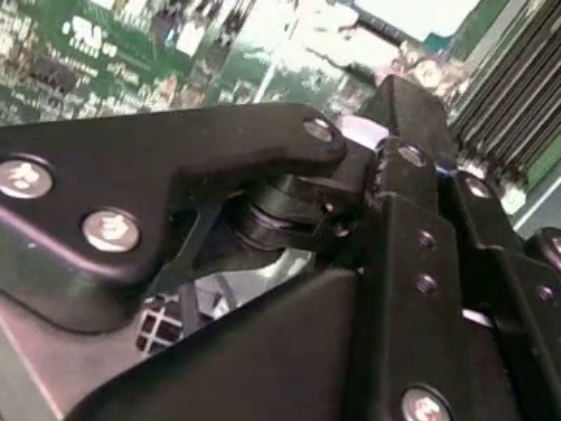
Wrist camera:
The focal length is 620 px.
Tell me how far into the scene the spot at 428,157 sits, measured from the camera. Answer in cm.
13.3 cm.
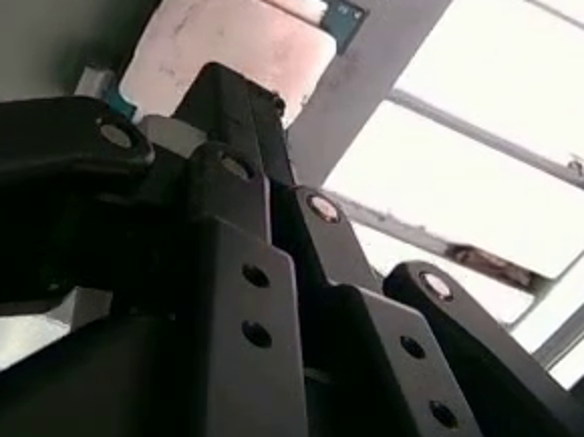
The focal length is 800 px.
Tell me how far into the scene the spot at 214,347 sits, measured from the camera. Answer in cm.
8.0 cm.
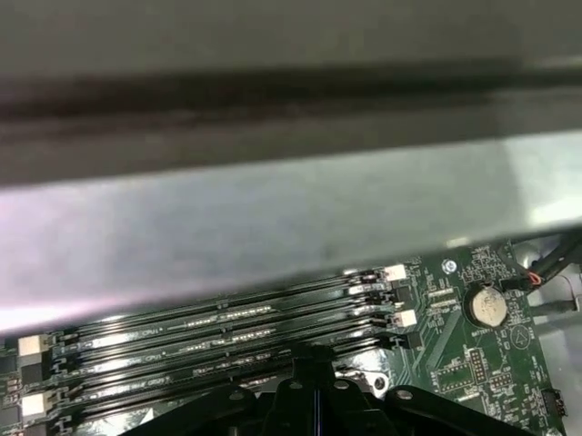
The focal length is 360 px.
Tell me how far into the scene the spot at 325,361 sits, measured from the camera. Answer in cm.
13.3 cm.
